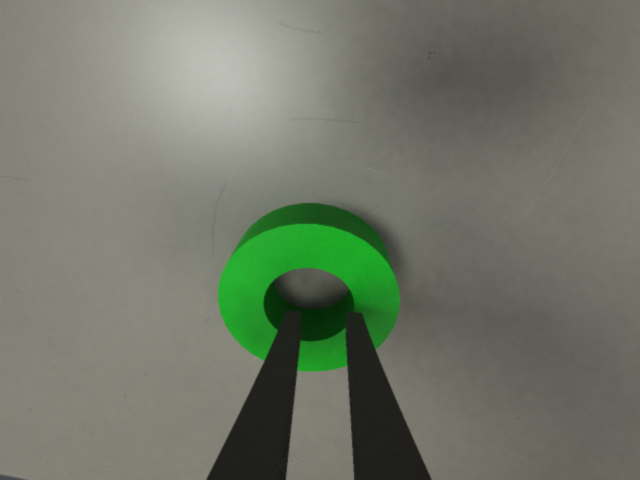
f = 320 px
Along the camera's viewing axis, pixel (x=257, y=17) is 9.3 cm out.
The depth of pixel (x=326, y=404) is 16.4 cm.
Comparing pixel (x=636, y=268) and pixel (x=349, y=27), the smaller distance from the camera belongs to pixel (x=349, y=27).
